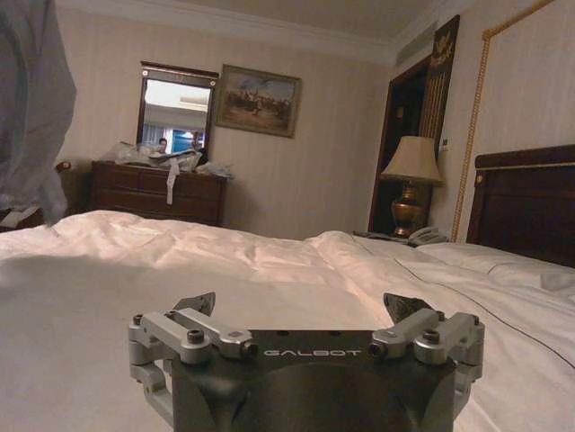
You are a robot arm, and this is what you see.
quick check: point (325, 318) or point (262, 29) closer to cam? Point (325, 318)
I need the actual distance from point (106, 407) to point (227, 83), not the on-screen one. Report lengths in feet. No need to be exact. 12 feet
For my depth test, please say which of point (106, 407) and point (227, 83) is the farther object. Point (227, 83)
Length of the straight line joining point (145, 72) and point (325, 318)? Report lengths in feet. No need to be exact. 12 feet
